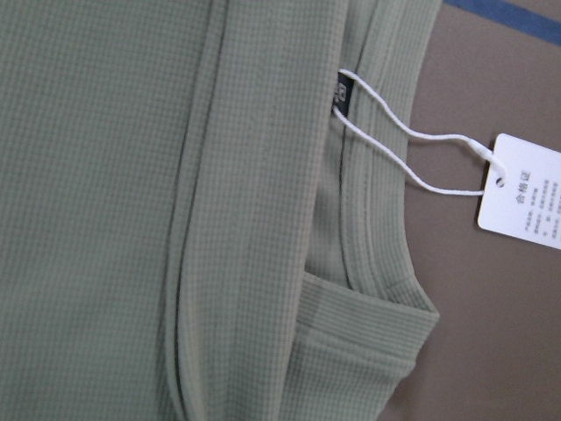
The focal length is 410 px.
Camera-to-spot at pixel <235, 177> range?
14.2 centimetres.
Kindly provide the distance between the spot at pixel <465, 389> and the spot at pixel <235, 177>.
12.6 centimetres.
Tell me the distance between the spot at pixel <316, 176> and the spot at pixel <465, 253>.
7.2 centimetres.
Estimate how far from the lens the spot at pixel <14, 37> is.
13.2 centimetres.
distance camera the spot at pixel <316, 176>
14.5 centimetres.
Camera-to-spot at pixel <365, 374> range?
14.8 centimetres.
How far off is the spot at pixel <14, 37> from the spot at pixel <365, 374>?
16.7 centimetres.
